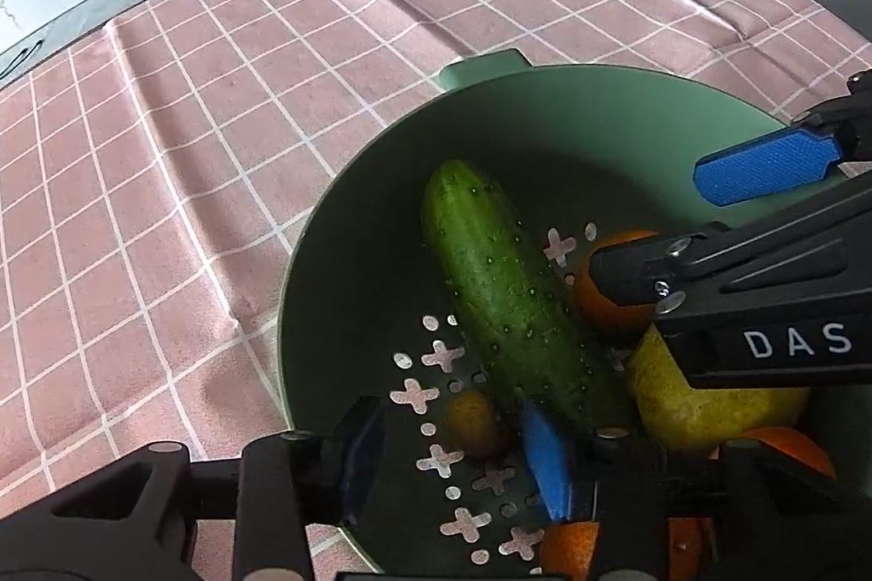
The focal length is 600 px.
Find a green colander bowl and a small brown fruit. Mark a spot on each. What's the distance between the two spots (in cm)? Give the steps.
Green colander bowl: pixel (368, 228), depth: about 19.8 cm
Small brown fruit: pixel (473, 422), depth: about 20.7 cm
Difference across the image: about 7.6 cm
Depth difference = 20.7 - 19.8 = 0.9 cm
Total distance = sqrt(difference across the image^2 + depth difference^2) = sqrt(7.6^2 + 0.9^2) = 7.7 cm
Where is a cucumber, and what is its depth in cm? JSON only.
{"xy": [514, 292], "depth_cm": 18.7}
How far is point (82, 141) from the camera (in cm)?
33.3
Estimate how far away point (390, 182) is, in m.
0.20
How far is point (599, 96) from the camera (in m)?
0.21
